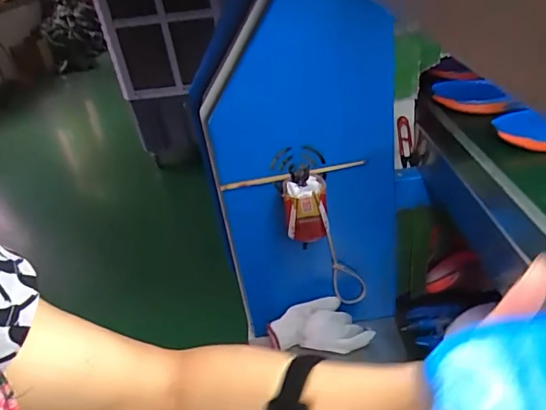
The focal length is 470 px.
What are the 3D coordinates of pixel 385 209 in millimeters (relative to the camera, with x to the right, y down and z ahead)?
(194, 8, 804)

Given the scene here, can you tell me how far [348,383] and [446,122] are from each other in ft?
1.741

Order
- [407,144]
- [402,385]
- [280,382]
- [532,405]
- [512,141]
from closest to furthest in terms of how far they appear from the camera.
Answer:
1. [532,405]
2. [402,385]
3. [280,382]
4. [512,141]
5. [407,144]

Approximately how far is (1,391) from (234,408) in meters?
0.186

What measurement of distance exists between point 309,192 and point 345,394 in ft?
1.227

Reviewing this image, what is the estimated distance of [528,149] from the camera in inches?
24.24

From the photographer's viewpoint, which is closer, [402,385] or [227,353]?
[402,385]

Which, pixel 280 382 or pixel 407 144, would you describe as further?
pixel 407 144

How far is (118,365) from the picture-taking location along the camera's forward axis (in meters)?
0.330

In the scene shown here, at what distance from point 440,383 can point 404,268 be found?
63.8cm

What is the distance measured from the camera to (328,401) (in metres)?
0.347

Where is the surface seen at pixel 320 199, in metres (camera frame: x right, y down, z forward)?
(0.071, -0.008, 0.698)

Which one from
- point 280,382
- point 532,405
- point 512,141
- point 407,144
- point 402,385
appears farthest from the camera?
point 407,144

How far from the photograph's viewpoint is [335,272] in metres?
0.838

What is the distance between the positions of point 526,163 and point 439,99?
0.203 m

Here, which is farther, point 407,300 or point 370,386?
point 407,300

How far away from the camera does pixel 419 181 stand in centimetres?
75.3

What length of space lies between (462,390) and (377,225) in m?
0.584

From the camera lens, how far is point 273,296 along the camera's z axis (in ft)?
3.141

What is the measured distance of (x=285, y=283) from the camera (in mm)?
932

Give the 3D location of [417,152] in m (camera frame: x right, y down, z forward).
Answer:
(0.241, -0.088, 0.778)

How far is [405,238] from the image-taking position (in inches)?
32.95

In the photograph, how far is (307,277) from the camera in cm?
90.9
